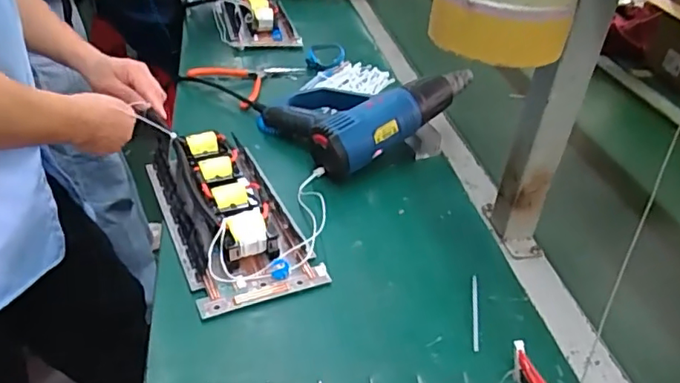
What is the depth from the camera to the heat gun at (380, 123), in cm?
84.1
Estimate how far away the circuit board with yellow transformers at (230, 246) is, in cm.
65.8
